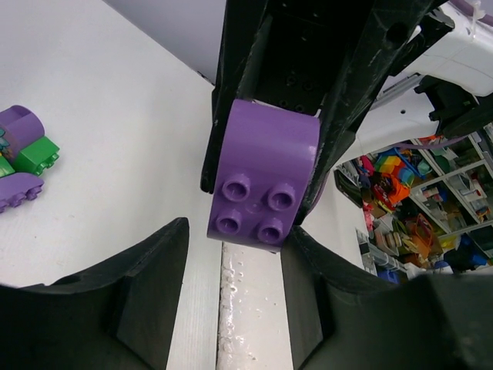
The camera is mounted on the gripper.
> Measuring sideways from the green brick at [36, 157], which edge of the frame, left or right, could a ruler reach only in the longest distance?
Right
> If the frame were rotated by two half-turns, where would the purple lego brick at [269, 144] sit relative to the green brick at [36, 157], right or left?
Right
